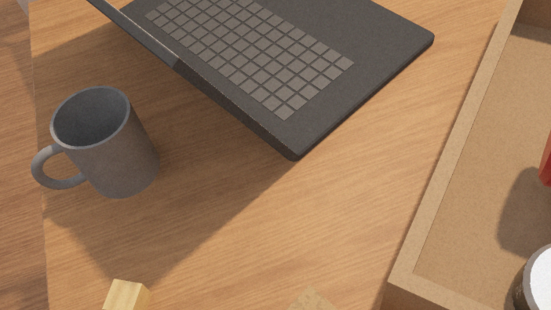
### Which is nearer to the camera, would you say: the laptop seen at 271,46 or the cube seen at 127,300? Answer in JSON.
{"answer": "cube"}

### If I'm looking through this camera, how far away is the mug seen at 106,159? I need it in inches. Roughly is fine. Answer in JSON.
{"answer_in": 17}

### Can you tell how far the point at 320,234 is from the camera? I need it in inches. Roughly is fine. Answer in JSON.
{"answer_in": 17}

### I need to know if the point at 246,36 is closer than 40 inches to the camera. Answer in JSON.
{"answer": true}

### Verify: the point at 428,257 has smaller depth from the camera than the point at 317,112. Answer in JSON.
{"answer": true}

